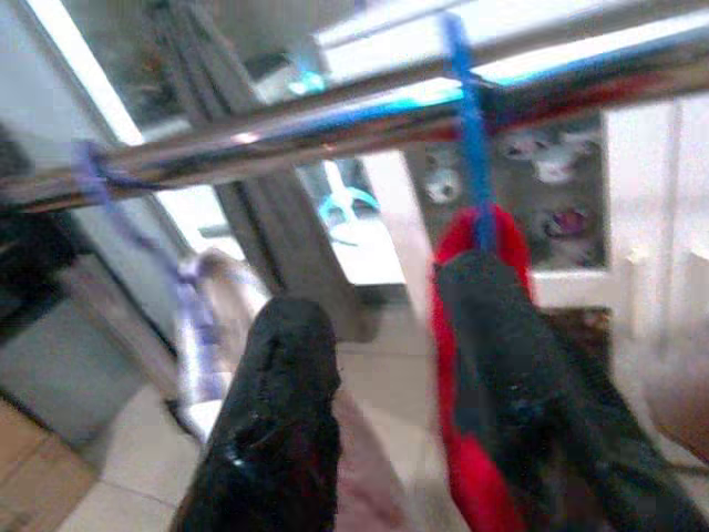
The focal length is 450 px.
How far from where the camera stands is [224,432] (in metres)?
0.063

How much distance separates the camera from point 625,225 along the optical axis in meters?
0.566

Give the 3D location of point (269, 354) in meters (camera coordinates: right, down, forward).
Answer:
(-0.014, 0.016, 0.075)

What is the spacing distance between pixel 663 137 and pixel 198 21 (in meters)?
0.846

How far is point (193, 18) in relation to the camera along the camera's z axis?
898mm

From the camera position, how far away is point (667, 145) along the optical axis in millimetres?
494

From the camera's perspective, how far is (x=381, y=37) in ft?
1.732

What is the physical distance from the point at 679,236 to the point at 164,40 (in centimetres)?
96.6

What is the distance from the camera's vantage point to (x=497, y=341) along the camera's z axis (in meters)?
0.070

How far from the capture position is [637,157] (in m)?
0.513

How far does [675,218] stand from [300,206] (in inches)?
30.76

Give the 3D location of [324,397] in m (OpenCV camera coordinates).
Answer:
(-0.005, 0.023, 0.074)

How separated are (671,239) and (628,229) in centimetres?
4.9

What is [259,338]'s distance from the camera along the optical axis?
80 millimetres

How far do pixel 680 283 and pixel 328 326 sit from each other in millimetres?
655

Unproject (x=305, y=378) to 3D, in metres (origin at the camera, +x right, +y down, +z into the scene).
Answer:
(-0.008, 0.019, 0.073)

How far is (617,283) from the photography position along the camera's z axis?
61.8 centimetres
